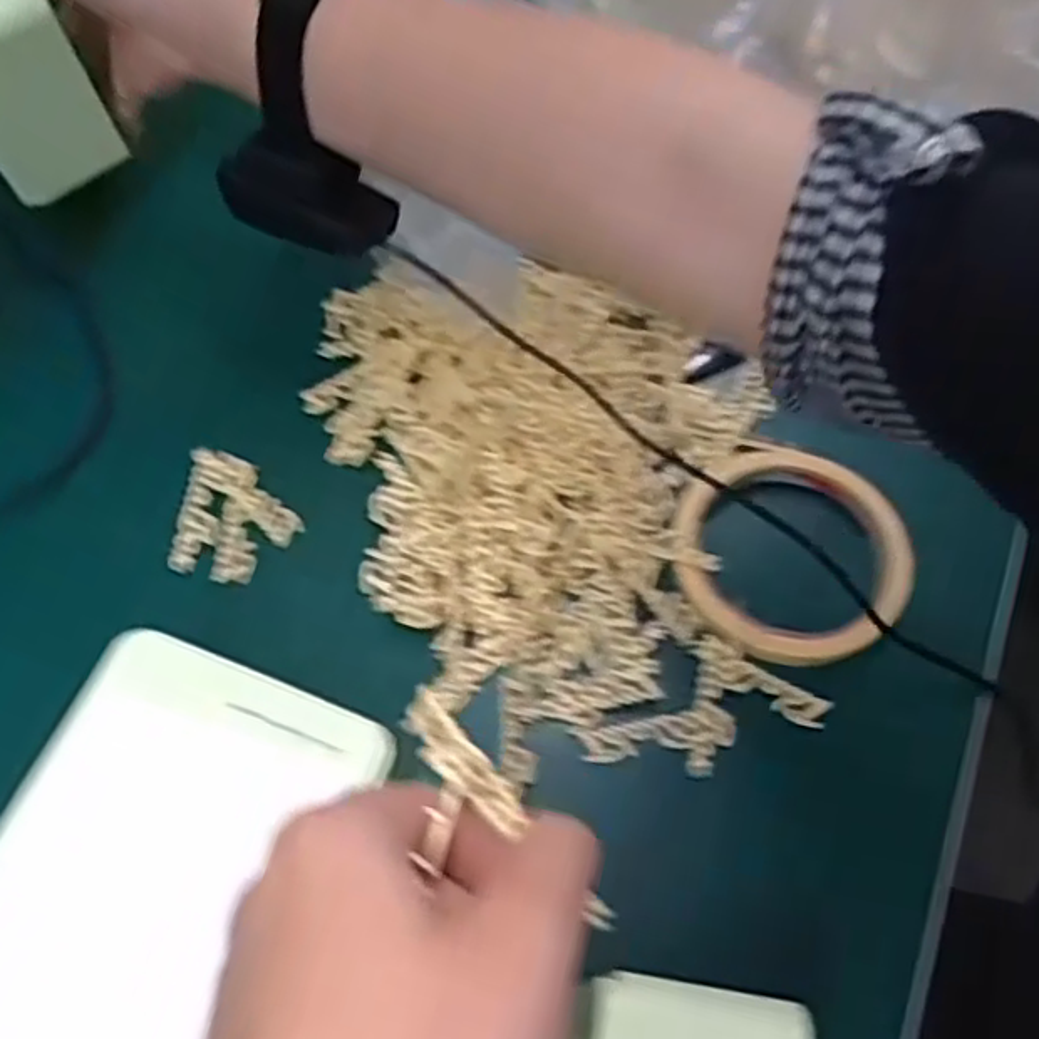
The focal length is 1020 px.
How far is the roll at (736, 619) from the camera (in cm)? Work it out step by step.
Edge pixels: (672, 562), (916, 562)
Physical size ≈ 9.9 cm
Size in pixels = 916 - 672 = 244 px
Distance = focal length × physical size / size in pixels = 1020 × 9.9 / 244 = 41.4 cm
